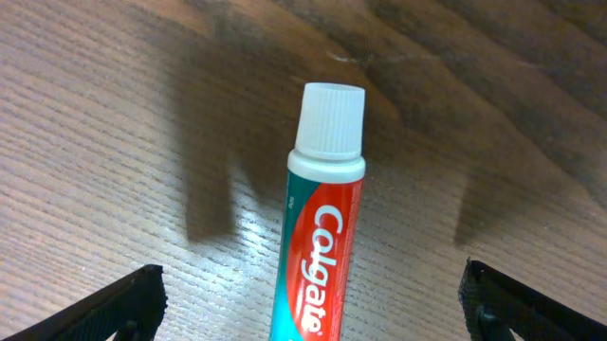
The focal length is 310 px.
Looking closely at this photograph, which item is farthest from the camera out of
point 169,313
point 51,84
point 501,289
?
point 169,313

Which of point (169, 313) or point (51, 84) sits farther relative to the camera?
point (169, 313)

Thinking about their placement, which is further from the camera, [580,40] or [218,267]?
[218,267]

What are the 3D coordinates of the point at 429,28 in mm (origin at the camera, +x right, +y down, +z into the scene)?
(34, -40, 86)

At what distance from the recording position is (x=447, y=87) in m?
0.091

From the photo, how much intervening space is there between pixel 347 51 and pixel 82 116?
0.286 ft

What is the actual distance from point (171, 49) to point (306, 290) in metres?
0.082

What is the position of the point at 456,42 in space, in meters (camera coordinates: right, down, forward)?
(0.043, -0.037, 0.087)

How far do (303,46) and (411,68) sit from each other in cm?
3.2

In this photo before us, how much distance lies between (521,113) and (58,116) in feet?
0.478

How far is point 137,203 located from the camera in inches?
4.24

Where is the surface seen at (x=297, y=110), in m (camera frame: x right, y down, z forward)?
(-0.003, -0.019, 0.095)

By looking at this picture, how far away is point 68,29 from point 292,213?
8.7cm

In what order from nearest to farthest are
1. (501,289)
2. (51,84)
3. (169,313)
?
(501,289) → (51,84) → (169,313)

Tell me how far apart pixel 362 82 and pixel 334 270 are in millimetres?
56

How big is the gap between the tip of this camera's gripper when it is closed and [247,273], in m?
0.029

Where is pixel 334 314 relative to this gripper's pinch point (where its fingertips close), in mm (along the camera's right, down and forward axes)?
(10, 12, 2)

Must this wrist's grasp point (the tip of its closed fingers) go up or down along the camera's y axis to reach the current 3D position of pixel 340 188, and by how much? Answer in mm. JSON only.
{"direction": "up", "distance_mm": 29}

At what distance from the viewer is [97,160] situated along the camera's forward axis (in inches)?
4.07

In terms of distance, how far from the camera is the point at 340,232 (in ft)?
0.277

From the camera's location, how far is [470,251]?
107 mm

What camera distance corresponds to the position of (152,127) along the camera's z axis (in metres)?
0.099

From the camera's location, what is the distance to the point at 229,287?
11.7 cm

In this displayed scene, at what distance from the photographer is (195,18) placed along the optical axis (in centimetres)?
8.9

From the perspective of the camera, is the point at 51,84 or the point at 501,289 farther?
the point at 51,84

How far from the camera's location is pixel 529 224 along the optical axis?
103 millimetres

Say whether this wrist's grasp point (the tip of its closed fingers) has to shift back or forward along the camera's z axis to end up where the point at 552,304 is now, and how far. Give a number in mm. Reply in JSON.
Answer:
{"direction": "back", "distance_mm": 29}
